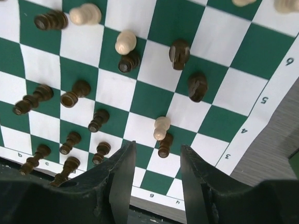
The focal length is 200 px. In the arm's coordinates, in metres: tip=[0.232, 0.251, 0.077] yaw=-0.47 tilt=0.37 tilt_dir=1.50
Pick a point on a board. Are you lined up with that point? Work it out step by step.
Board: at (217, 36)
Where the gripper would land: (167, 110)
Offset right in the image ≈ 0.038 m
Offset up in the image ≈ 0.071 m
Image right, in the arm's axes = (cos(yaw), sin(yaw)) = (cos(-0.47), sin(-0.47)) = (0.892, -0.453)
Image up, in the arm's axes = (-sin(yaw), cos(yaw)) = (0.453, 0.892)
Move = offset right * image right + offset up * image up = 0.038 * (0.892, -0.453) + 0.071 * (0.453, 0.892) = (0.066, 0.046) m
Goal = tip + move = (0.232, 0.251) + (0.066, 0.046) = (0.298, 0.297) m
Length of the move = sqrt(0.066^2 + 0.046^2) = 0.080 m
Lined up (within 0.02 m)? 0.080 >= 0.02, so no
